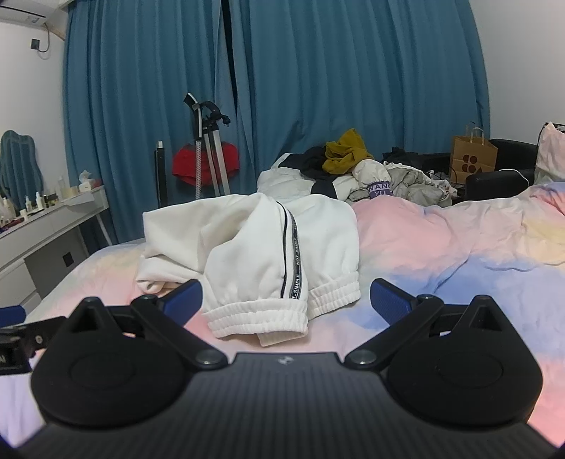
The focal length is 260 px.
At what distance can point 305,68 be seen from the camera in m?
1.357

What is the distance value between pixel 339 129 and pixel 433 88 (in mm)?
668

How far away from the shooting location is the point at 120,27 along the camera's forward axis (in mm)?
1268

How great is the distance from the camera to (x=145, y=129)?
1.537 metres

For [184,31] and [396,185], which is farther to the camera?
[184,31]

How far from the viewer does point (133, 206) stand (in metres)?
1.703

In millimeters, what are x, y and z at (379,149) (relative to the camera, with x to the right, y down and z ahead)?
(552, -439, 1474)

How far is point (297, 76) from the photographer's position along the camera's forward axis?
1376 mm

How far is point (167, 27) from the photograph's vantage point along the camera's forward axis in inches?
50.89

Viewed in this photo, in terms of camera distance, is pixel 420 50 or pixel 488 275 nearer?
pixel 488 275

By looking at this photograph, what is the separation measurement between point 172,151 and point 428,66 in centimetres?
172.2

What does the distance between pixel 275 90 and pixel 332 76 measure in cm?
35.0

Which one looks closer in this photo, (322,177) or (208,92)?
(322,177)

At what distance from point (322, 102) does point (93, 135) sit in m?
1.731

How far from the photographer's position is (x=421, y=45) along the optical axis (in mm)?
1185

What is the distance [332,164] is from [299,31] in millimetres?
896

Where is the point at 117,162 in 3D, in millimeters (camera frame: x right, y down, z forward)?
(-1238, -432, 1595)

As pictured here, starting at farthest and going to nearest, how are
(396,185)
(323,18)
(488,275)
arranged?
(323,18) > (396,185) > (488,275)

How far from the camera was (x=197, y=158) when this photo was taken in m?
1.369

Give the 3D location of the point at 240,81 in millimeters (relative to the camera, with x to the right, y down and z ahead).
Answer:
(-287, -852, 1420)

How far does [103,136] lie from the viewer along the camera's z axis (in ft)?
5.098

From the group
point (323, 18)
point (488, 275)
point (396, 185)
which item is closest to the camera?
point (488, 275)

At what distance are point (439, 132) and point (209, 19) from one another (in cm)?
163.9
